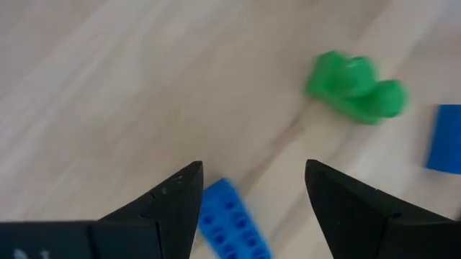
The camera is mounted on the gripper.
**Question:** If the image were mirrored left-to-right, which side would the small green studded plastic brick at (x=369, y=99) be on relative to the blue block at (x=226, y=224), right or left?
**Answer:** left

**Question:** If the blue block at (x=226, y=224) were nudged slightly to the right from the camera's view, would the blue block at (x=226, y=224) and the small green studded plastic brick at (x=369, y=99) end up closer together or further apart?
**Answer:** closer together

